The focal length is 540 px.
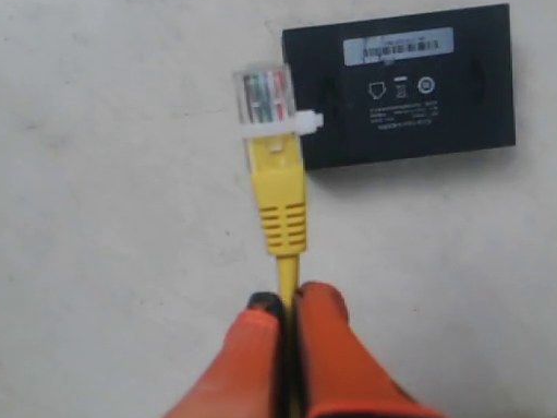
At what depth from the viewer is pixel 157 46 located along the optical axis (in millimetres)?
213

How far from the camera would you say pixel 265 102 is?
10.6 cm

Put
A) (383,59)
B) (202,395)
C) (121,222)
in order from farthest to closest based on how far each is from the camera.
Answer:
(121,222) > (383,59) > (202,395)

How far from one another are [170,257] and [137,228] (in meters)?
0.018

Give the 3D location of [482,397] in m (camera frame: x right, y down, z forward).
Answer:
(0.091, 0.084, 0.245)

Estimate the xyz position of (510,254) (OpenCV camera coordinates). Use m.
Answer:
(0.100, 0.020, 0.234)

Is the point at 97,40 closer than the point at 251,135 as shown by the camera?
No

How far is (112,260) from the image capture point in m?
0.228

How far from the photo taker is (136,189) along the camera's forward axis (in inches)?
8.79

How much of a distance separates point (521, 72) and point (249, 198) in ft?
0.407

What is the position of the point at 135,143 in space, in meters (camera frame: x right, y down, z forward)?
(-0.058, -0.027, 0.220)

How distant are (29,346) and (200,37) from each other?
0.485 ft

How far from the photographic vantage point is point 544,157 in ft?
0.744

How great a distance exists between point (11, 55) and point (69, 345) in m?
0.121

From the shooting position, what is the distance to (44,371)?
23.5 cm

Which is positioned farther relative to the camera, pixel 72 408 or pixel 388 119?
pixel 72 408

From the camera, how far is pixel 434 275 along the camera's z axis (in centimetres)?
23.4

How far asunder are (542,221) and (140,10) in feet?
0.618

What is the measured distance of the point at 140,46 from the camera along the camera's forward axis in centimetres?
21.3

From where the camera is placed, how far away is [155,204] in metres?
0.225

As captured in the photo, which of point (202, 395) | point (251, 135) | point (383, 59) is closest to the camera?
point (202, 395)

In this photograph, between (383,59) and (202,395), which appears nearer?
(202,395)

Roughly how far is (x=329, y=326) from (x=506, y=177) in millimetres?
161
